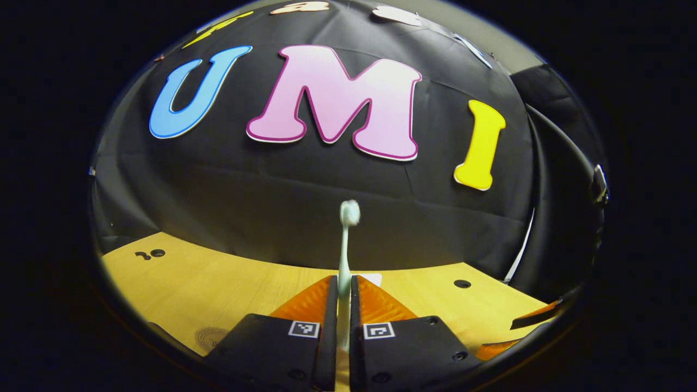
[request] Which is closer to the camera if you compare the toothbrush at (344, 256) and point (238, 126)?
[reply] The toothbrush at (344, 256) is nearer the lens.
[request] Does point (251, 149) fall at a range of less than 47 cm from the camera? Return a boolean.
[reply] True
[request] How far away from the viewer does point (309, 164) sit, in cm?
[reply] I'd estimate 32.3 cm.
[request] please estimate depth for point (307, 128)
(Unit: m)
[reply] 0.303 m, roughly.
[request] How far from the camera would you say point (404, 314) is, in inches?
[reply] Approximately 3.0 in.
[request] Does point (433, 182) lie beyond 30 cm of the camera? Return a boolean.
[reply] True
